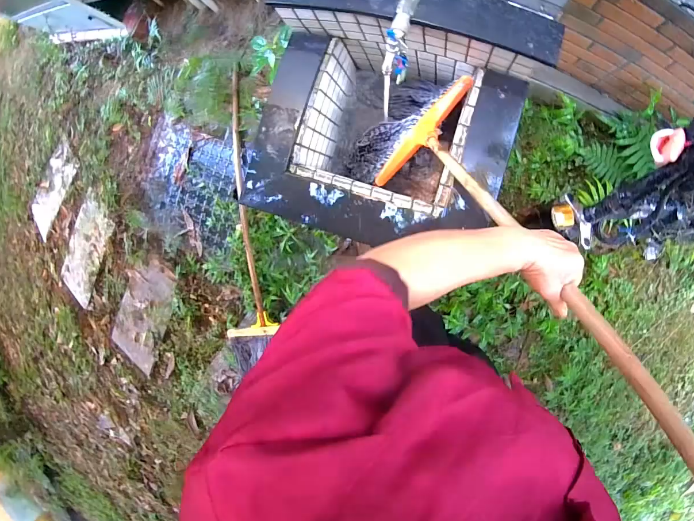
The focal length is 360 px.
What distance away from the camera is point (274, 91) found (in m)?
0.839

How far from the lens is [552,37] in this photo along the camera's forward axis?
516 millimetres

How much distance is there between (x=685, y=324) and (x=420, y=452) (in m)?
1.690

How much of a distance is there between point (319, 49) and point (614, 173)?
3.317 feet

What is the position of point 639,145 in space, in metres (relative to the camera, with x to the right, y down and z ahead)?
(0.941, -0.390, 0.824)

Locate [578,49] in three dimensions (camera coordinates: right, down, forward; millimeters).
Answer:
(600, -584, 682)

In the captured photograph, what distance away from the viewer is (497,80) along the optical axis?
70.7 centimetres

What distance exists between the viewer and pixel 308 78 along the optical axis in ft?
2.636

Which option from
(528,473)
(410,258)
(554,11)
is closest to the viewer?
(528,473)

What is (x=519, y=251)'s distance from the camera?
14.61 inches

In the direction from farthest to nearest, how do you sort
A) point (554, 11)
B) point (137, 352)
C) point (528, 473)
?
1. point (137, 352)
2. point (554, 11)
3. point (528, 473)

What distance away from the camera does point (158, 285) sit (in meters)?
1.488

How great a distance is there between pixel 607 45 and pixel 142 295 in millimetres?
2034

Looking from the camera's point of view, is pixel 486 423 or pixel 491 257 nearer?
pixel 486 423

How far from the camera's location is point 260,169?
2.886ft

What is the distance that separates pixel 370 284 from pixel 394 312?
0.099 feet

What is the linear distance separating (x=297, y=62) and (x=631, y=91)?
98.2 cm

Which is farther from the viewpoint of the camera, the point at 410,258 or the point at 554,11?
the point at 554,11

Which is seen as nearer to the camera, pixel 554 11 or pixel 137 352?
pixel 554 11

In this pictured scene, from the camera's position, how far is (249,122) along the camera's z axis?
1.288 metres

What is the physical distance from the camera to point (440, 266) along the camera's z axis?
353 millimetres

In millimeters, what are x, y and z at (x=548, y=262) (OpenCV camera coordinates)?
(235, 3, 370)

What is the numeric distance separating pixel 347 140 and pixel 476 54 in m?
0.524
